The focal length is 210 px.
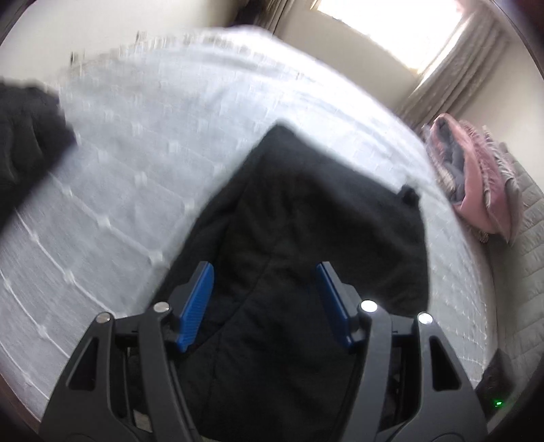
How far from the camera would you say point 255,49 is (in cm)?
75.6

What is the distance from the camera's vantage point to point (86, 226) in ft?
0.514

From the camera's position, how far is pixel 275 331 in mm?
157

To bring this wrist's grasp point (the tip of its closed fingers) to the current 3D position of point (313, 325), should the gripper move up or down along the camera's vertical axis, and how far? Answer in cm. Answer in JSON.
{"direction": "down", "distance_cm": 6.3}

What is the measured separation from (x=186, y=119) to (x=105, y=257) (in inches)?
9.80

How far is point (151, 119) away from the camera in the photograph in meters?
0.276

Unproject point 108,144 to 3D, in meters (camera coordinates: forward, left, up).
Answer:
(0.221, 0.218, 0.101)

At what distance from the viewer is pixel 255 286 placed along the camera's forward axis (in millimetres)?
172

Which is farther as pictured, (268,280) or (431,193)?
(431,193)

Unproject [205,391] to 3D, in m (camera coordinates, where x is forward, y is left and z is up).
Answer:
(0.110, 0.043, -0.131)

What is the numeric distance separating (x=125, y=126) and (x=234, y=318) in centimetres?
30.5

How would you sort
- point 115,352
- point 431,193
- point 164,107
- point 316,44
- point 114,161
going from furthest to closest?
point 316,44
point 431,193
point 164,107
point 114,161
point 115,352

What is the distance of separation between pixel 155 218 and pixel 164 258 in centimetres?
4.5

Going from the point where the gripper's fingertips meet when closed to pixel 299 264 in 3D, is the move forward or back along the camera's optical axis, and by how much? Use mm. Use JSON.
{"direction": "forward", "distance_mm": 64}

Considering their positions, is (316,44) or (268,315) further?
(316,44)

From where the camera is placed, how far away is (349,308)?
0.073 meters

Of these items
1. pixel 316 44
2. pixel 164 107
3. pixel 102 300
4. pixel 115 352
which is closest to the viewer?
pixel 115 352

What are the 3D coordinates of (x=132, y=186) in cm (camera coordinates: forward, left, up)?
(20.3, 15.0, 3.4)

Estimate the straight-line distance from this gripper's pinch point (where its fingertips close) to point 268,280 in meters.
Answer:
0.053

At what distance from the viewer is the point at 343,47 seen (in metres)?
1.543

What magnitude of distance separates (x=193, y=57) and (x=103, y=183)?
1.741 feet

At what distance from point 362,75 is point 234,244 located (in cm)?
240.8

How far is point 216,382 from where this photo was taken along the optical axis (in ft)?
0.388

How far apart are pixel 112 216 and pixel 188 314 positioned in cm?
16.9

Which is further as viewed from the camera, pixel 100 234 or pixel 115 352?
pixel 100 234

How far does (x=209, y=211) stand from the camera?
0.211 m

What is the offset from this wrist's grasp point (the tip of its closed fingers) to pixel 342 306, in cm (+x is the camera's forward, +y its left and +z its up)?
(-5.4, -3.3, -0.2)
